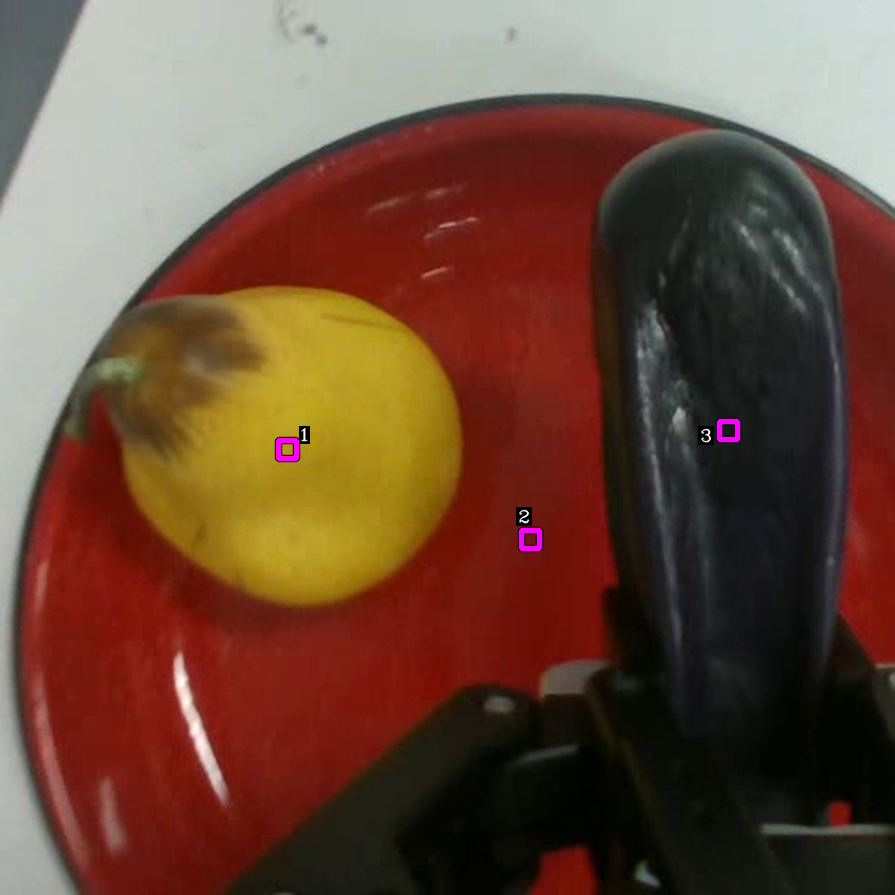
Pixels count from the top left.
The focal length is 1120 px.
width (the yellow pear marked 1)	7.3 cm
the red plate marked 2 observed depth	28.8 cm
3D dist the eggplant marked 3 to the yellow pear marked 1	11.0 cm
